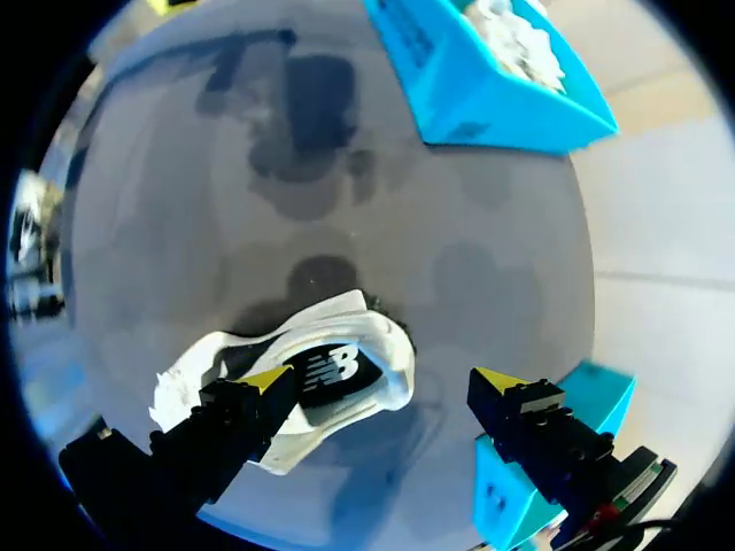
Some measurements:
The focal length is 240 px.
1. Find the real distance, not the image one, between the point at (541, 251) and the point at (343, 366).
306 mm.
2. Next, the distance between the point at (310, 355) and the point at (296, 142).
211 mm.
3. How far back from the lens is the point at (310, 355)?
193 mm.
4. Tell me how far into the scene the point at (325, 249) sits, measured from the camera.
228 mm.
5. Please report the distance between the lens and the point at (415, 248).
250 mm.
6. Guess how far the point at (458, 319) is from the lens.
268 mm.
